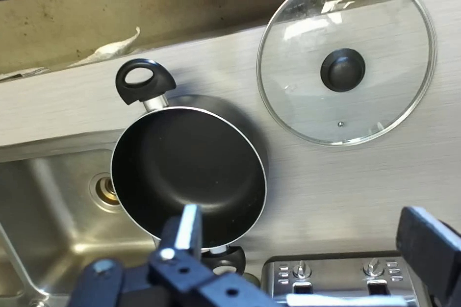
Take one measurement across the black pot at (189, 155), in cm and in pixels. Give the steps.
True span ≈ 25.4 cm
Edges: (148, 232), (218, 98)
Apparent span = √((218 − 148)² + (232 − 98)²) = 151 px
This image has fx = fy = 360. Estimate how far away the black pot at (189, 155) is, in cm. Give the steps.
Depth = focal length × true span ÷ apparent span = 360 × 25.4 ÷ 151 = 60.6 cm
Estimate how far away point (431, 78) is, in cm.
51.9
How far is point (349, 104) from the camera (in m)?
0.561
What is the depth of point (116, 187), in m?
0.579
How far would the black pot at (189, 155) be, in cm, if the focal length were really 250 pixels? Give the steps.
Depth = focal length × true span ÷ apparent span = 250 × 25.4 ÷ 151 = 42.1 cm
